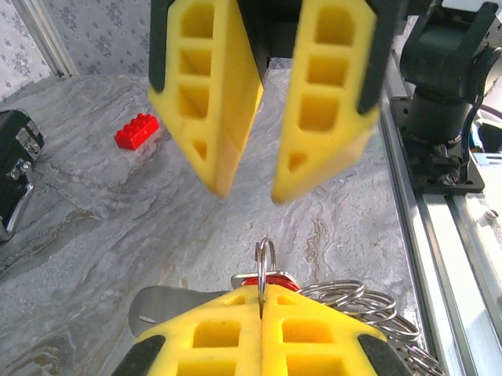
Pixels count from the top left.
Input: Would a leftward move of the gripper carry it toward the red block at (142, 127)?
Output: Yes.
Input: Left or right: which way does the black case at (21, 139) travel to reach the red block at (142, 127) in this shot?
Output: right
